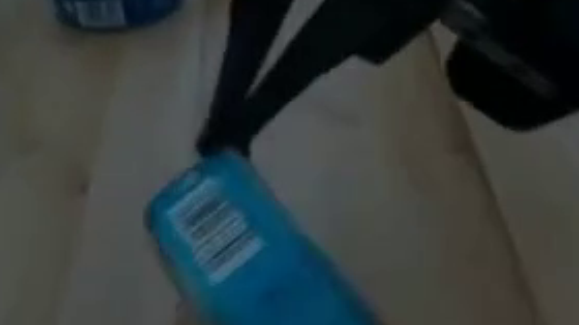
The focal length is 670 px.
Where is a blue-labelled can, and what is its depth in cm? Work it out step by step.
Position in the image: (259, 280)
Opposite edges: (207, 320), (305, 237)
Span in the image = sqrt((305 - 207)^2 + (320 - 237)^2) = 128 px
Real span ≈ 3.2 cm
Depth = focal length * real span / span in the image = 670 * 3.2 / 128 = 16.8 cm
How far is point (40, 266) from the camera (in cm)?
27.9
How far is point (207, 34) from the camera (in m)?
0.41
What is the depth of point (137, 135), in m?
0.34
